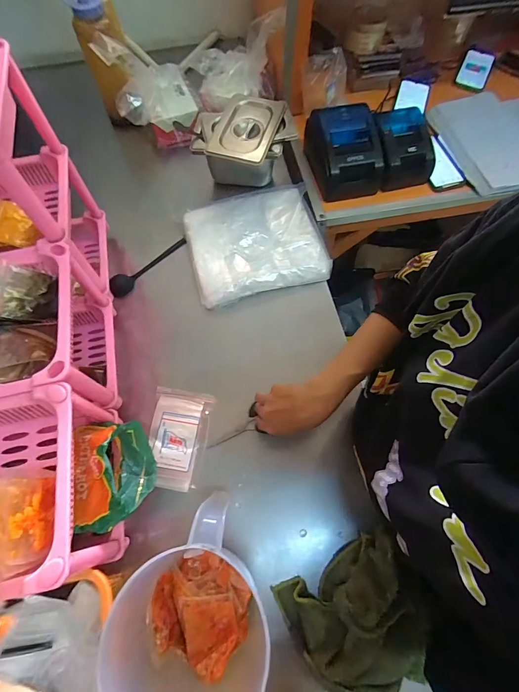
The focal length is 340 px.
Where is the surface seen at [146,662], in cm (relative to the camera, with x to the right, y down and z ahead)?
(-11.9, 33.2, 35.3)

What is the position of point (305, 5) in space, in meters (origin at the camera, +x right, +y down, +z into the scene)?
(0.096, -0.717, 0.710)

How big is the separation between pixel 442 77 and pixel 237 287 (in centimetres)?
90.8

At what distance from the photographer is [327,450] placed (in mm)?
534

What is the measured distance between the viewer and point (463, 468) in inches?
7.98

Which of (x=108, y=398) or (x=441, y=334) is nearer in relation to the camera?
(x=441, y=334)

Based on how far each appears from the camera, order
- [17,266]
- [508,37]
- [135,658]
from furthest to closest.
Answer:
[508,37], [17,266], [135,658]

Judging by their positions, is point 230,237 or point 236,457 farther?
point 230,237

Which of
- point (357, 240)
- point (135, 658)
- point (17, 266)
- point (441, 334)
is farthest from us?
point (357, 240)

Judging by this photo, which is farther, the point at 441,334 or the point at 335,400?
the point at 335,400

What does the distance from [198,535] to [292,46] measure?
42.08 inches

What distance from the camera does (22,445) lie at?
0.41 meters

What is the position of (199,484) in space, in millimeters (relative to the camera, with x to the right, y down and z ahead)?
(-90, 208, 505)

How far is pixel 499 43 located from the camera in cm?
95.3

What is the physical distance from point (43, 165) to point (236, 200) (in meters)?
0.34

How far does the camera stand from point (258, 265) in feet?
2.11

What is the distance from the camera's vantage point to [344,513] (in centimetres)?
49.8

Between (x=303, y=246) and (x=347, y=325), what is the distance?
2.166 ft

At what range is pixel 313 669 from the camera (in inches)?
16.27

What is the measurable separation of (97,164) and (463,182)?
0.97 metres

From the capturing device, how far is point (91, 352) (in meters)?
0.60

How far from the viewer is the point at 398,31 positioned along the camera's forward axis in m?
1.00

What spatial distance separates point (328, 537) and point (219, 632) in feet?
0.60
